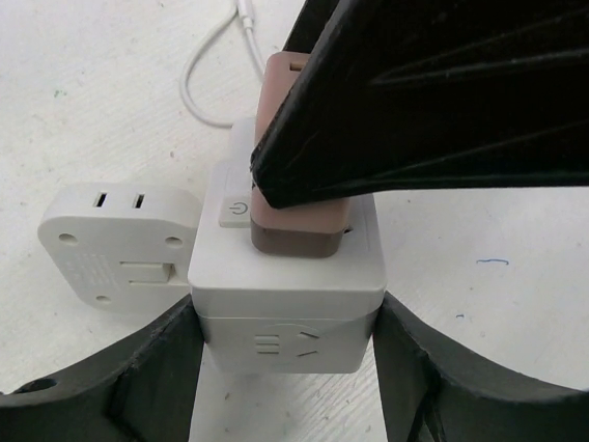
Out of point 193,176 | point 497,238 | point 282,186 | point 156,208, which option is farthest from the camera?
point 497,238

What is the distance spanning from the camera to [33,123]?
0.731 feet

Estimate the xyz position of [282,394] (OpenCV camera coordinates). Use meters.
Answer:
(-0.006, 0.089, 0.204)

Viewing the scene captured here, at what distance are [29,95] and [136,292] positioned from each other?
5.51 inches

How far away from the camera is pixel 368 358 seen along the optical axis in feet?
0.717

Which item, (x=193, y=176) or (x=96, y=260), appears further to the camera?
(x=193, y=176)

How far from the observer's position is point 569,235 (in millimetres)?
270

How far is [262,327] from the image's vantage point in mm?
125

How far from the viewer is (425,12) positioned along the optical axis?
62mm

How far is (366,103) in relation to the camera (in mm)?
73

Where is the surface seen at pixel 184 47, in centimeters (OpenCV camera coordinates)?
(-6.8, -10.7, 25.5)

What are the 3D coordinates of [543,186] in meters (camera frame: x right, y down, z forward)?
(0.046, -0.006, 0.072)

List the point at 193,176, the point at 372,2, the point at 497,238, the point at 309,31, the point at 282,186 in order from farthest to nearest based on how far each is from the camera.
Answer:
the point at 497,238, the point at 193,176, the point at 309,31, the point at 282,186, the point at 372,2

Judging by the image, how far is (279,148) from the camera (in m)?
0.084

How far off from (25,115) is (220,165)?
0.149 meters

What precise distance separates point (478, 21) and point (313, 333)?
96 mm

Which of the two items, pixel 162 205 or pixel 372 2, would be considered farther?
pixel 162 205

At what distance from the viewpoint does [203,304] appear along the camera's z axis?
0.116 metres

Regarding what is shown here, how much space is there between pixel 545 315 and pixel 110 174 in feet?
0.900

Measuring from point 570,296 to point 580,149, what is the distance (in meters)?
0.238

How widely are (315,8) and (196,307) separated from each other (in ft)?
0.294

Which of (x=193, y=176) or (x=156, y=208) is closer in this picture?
(x=156, y=208)

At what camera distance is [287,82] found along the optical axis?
0.336 feet
